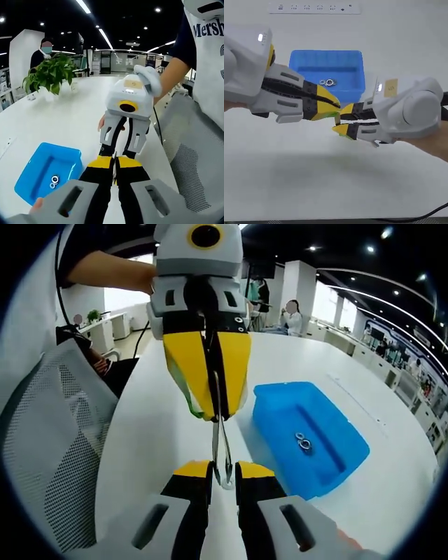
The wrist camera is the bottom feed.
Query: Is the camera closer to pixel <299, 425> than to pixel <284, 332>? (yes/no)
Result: yes
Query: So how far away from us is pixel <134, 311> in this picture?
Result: around 3.13 meters
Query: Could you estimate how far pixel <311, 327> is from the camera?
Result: around 2.72 meters
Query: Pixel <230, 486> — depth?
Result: around 0.14 meters
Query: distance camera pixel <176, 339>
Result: around 0.07 meters
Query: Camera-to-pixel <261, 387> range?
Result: around 0.21 meters
